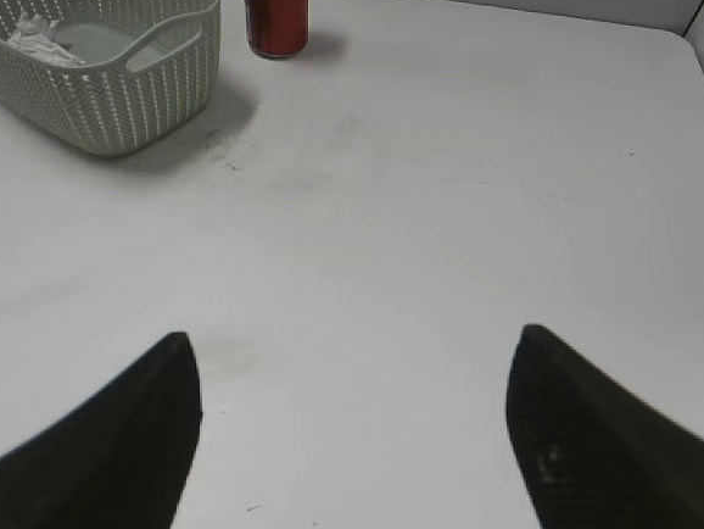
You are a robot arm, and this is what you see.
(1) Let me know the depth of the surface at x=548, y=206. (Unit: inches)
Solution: 16.6
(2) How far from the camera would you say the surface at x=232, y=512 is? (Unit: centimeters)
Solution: 28.3
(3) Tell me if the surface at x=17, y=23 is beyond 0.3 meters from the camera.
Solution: yep
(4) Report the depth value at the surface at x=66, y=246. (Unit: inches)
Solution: 15.1
